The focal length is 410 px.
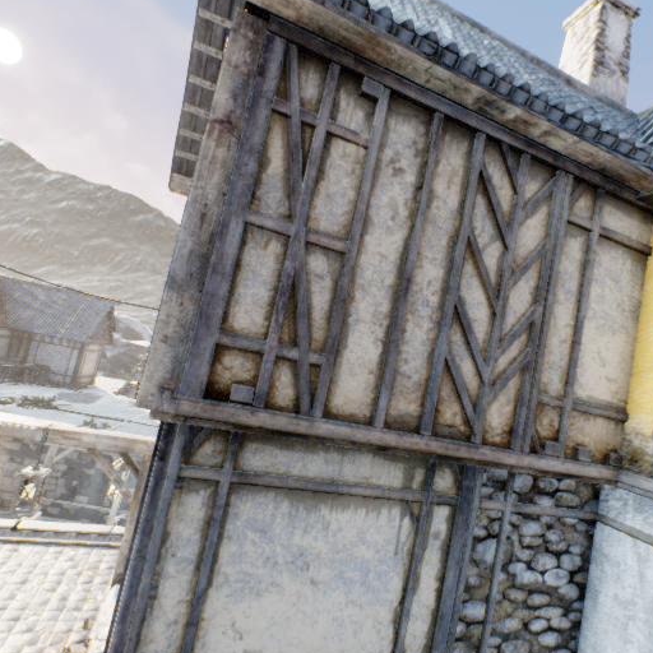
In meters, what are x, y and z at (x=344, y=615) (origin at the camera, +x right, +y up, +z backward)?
(0.18, -2.70, -3.76)

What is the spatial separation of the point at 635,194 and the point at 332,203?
11.1ft

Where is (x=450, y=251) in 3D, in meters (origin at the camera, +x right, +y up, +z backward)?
(1.10, 0.65, -3.55)

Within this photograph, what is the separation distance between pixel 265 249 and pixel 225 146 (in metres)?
0.80

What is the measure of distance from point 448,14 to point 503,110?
3553 millimetres

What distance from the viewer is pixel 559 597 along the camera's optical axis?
4.51m

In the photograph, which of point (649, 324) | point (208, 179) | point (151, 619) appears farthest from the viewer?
point (649, 324)

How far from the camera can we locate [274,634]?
3570 millimetres

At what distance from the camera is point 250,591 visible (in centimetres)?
352

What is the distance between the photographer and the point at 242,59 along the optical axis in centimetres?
311

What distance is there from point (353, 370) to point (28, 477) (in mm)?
4799

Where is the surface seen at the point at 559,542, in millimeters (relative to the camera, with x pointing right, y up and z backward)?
(2681, -2491, -4531)

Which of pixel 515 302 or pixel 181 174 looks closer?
pixel 515 302

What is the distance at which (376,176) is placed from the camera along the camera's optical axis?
3.36 meters

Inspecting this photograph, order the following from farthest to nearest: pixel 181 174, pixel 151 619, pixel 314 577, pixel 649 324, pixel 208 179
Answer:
pixel 181 174 → pixel 649 324 → pixel 314 577 → pixel 151 619 → pixel 208 179

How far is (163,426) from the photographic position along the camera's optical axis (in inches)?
133

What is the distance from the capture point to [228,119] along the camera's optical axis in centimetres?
307

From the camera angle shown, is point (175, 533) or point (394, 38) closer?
point (394, 38)

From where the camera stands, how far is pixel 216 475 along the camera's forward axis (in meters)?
3.44

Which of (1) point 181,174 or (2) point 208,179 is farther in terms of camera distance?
(1) point 181,174

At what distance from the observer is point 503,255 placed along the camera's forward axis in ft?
12.2

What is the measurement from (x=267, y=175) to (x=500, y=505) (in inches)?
158

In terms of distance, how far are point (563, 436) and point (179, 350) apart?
354 cm
